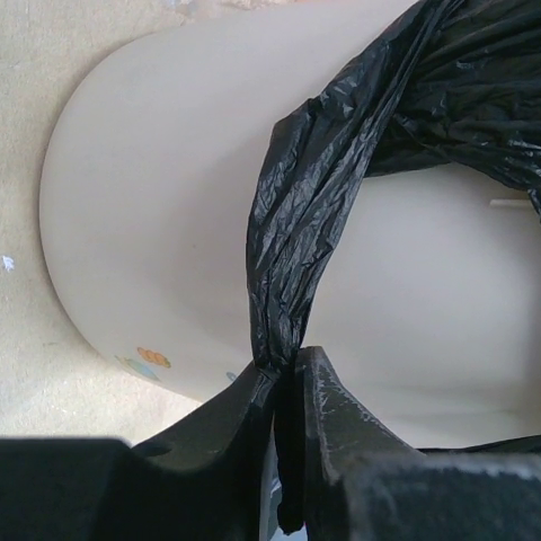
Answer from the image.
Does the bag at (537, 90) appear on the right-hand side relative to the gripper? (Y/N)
Y.
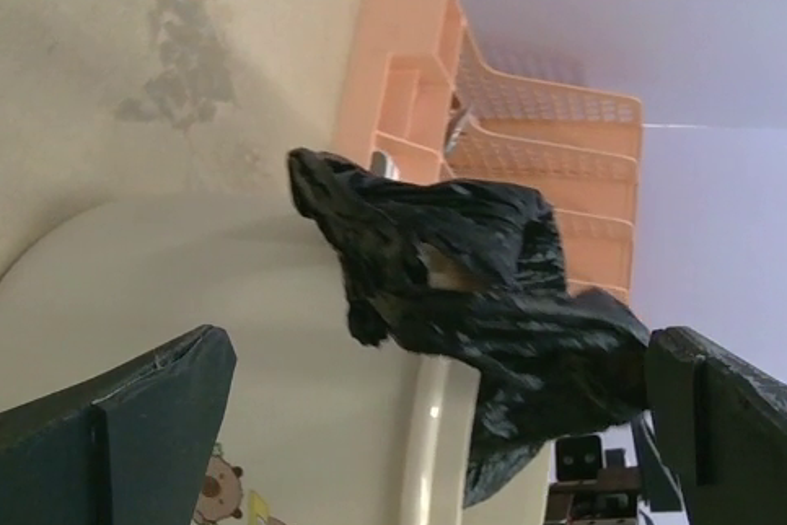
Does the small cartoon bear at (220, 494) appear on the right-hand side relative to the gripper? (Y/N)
N.
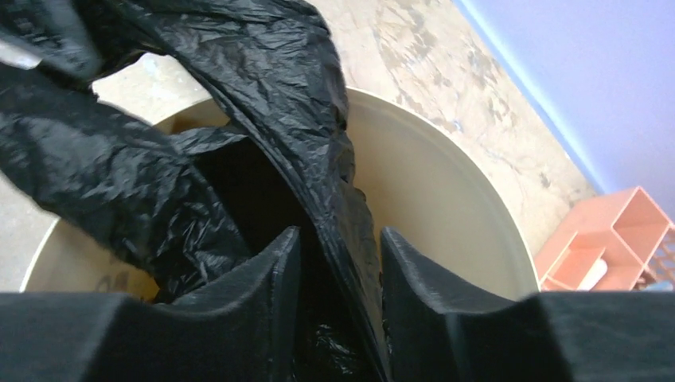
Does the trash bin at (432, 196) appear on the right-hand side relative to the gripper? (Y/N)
Y.
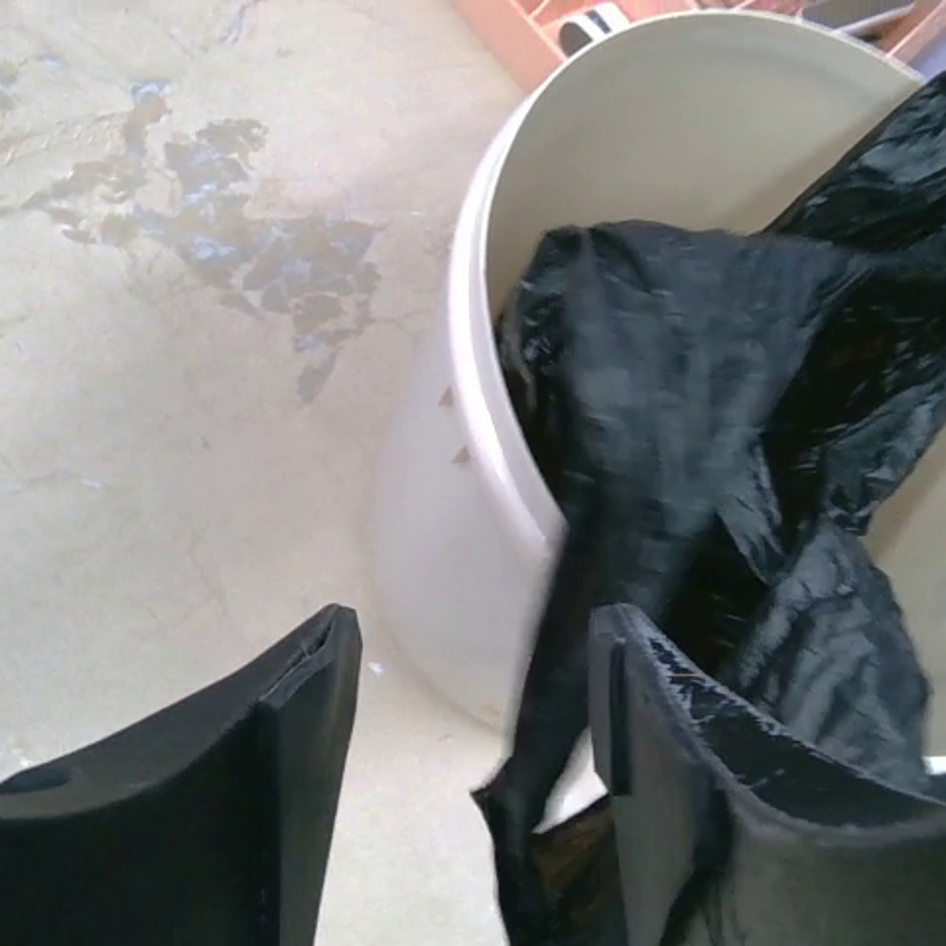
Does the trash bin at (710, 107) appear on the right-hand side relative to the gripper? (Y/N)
Y.
